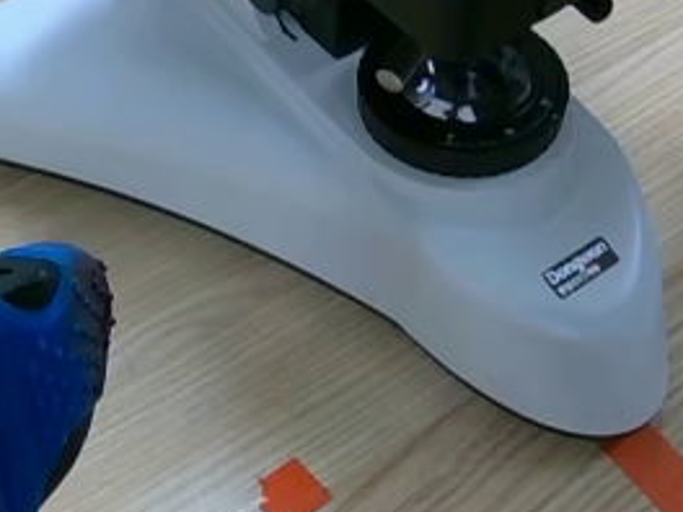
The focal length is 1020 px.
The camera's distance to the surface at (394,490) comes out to 32.3 centimeters.
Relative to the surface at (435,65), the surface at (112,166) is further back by 6.7 centimeters.
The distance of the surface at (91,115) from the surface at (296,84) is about 8.0 centimeters.
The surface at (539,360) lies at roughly 30.9 centimeters from the camera.
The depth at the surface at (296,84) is 34.1 centimeters.
